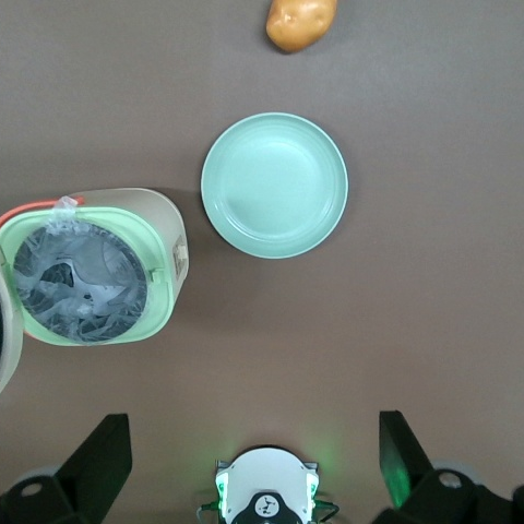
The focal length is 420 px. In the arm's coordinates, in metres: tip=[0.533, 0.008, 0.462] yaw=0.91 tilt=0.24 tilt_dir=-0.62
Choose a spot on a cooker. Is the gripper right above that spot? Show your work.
Cooker: at (95, 278)
Spot straight below the gripper: (275, 183)
Gap right in the image ~ -0.187 m
Gap up in the image ~ -0.062 m
Image right, in the arm's axes = (cos(yaw), sin(yaw)) = (cos(0.91), sin(0.91)) = (0.614, 0.790)
Image up, in the arm's axes = (-sin(yaw), cos(yaw)) = (-0.790, 0.614)
Move = gap right * image right + gap up * image up = -0.187 * (0.614, 0.790) + (-0.062) * (-0.790, 0.614) = (-0.066, -0.186) m
New position = tip + move = (0.533, 0.008) + (-0.066, -0.186) = (0.467, -0.178) m
Distance to move = sqrt((-0.066)**2 + (-0.186)**2) = 0.197 m
Lined up (within 0.02 m)? 0.197 >= 0.02, so no
